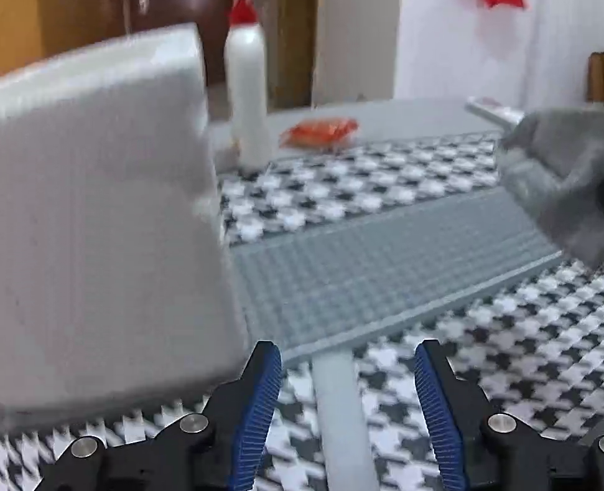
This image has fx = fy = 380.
Looking through the camera, the point at (x=276, y=153) is about 42.5 centimeters away.
From the camera's viewpoint, the closer of the pale strip at (x=350, y=445) and the point at (x=591, y=295) is the pale strip at (x=350, y=445).
The segment joining the pale strip at (x=350, y=445) and the point at (x=413, y=352) has a length of 6.9 centimeters.
The range from the camera to the point at (x=218, y=487) is 6.2 centimeters.
Measured from the camera, the closer of the point at (x=572, y=288) and the point at (x=498, y=35) is the point at (x=572, y=288).
